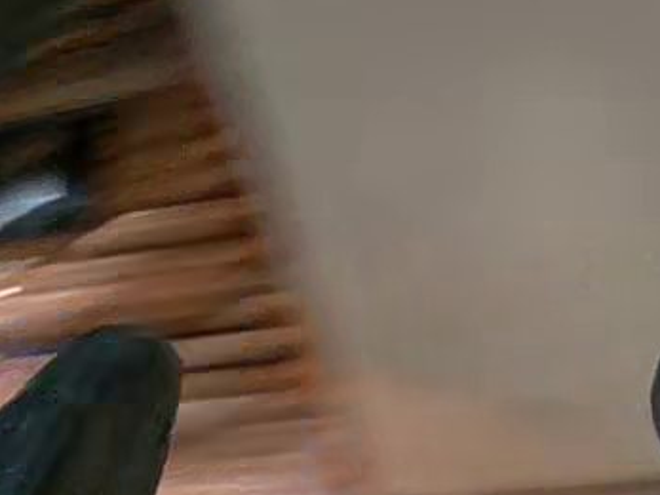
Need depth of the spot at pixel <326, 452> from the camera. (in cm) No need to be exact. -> 88 cm
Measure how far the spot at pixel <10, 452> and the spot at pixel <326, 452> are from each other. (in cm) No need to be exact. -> 84 cm
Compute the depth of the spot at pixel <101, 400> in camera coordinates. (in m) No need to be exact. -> 0.08 m
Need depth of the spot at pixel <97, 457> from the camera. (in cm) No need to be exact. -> 7 cm
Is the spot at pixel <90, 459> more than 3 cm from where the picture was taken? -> Yes
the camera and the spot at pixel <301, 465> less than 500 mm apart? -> No
